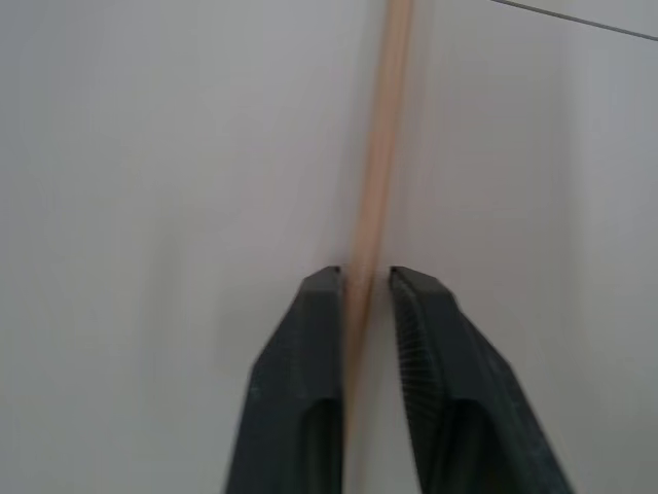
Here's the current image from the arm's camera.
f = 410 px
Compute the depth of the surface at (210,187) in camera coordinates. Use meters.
0.108 meters

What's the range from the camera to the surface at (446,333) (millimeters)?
68 millimeters

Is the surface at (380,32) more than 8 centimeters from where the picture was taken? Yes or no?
yes

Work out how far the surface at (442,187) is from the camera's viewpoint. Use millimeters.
105 millimeters

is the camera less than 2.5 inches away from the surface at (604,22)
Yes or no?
no

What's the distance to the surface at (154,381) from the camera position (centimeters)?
9.9 centimeters

